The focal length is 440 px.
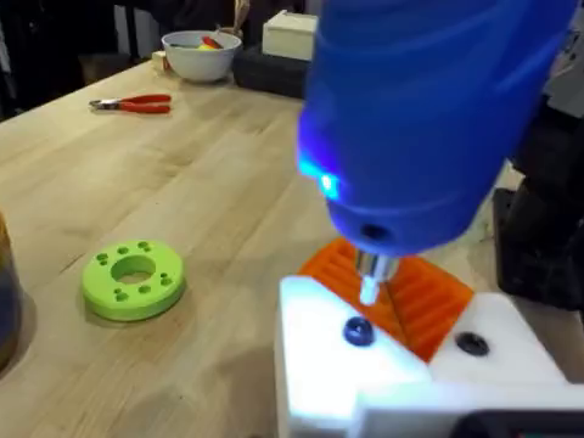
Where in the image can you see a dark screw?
(357, 331)

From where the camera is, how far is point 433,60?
0.229 feet

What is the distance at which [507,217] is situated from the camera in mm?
486

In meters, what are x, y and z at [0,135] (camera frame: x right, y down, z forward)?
(-0.417, -0.119, 0.606)

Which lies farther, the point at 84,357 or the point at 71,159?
the point at 71,159

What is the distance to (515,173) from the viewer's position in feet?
2.10

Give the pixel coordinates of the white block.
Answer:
(408,364)

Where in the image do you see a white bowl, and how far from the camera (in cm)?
(201, 55), 80.0 cm

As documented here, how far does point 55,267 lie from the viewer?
0.40 m

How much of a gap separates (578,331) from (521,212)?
0.12m

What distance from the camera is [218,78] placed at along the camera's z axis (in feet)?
2.80

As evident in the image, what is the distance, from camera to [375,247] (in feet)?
0.34

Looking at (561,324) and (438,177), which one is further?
(561,324)

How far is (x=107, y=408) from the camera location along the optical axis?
0.961 ft

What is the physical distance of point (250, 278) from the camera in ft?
1.35

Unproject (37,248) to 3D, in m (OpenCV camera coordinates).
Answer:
(-0.251, 0.029, 0.419)

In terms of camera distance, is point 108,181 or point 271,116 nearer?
point 108,181

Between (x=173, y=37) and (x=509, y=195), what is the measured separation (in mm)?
671

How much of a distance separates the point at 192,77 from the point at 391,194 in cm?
82.0
